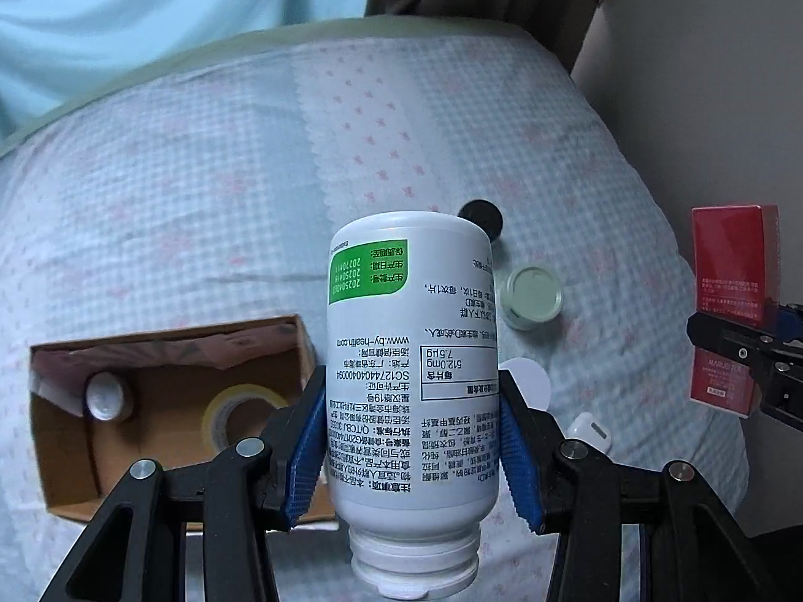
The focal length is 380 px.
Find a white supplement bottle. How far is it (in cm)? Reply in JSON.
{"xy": [411, 367], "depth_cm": 7.7}
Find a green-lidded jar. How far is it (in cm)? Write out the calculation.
Position in the image: (531, 297)
Edges: (529, 266), (534, 329)
Size in the image = √((534 − 529)² + (329 − 266)²) = 63 px
Actual size ≈ 6.7 cm
Distance from the camera = focal length × actual size / size in the image = 380 × 6.7 / 63 = 40.4 cm
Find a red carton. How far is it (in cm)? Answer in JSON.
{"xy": [729, 287], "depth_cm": 13.5}
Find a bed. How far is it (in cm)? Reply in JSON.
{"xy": [167, 201], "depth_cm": 38.9}
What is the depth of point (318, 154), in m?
0.440
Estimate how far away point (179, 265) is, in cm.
36.6
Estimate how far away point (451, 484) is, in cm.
8.1
